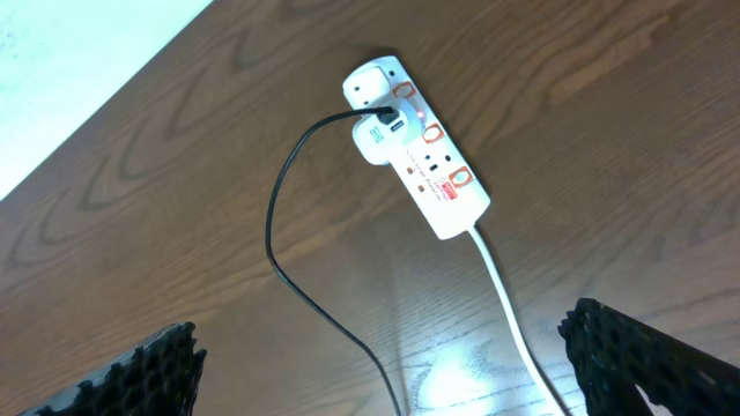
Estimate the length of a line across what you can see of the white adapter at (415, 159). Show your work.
Actual span: about 20.7 cm
Endpoints: (355, 71), (464, 231)
Span in the image = sqrt((464 - 355)^2 + (231 - 71)^2) = 194 px
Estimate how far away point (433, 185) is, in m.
0.39
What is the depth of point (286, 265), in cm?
47.1
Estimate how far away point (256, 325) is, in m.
0.49
